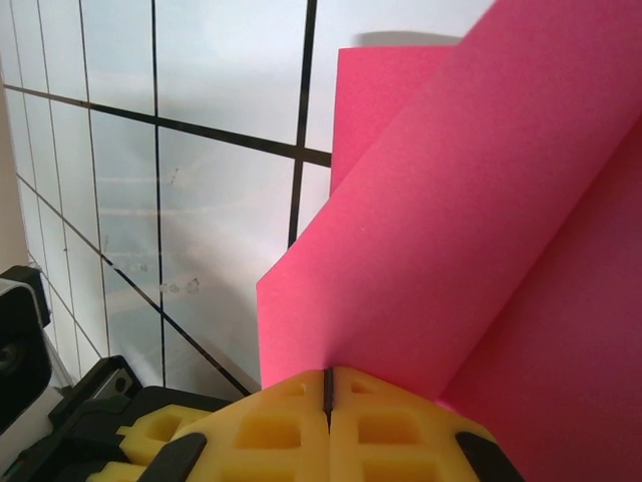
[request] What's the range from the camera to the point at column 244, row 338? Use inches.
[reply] That's 6.2 inches.
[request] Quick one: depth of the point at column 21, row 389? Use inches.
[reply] Roughly 4.9 inches from the viewpoint.
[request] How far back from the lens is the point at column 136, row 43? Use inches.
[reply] Estimated at 7.2 inches.
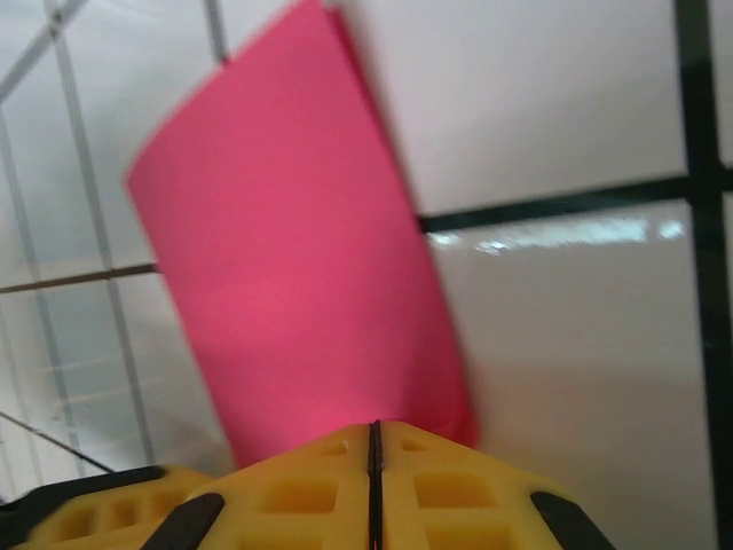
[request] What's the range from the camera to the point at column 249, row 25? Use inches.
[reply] That's 4.3 inches.
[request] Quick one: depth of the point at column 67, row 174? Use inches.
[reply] Roughly 7.8 inches from the viewpoint.
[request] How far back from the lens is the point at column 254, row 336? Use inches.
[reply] Estimated at 5.0 inches.
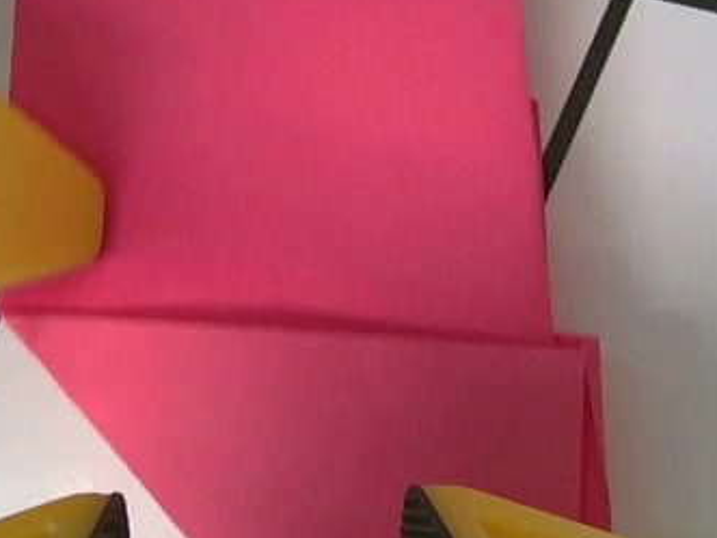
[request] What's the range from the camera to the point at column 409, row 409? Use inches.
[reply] That's 5.8 inches.
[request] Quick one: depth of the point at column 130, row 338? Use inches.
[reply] Roughly 6.4 inches from the viewpoint.
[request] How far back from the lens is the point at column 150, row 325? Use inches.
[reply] Estimated at 6.4 inches.
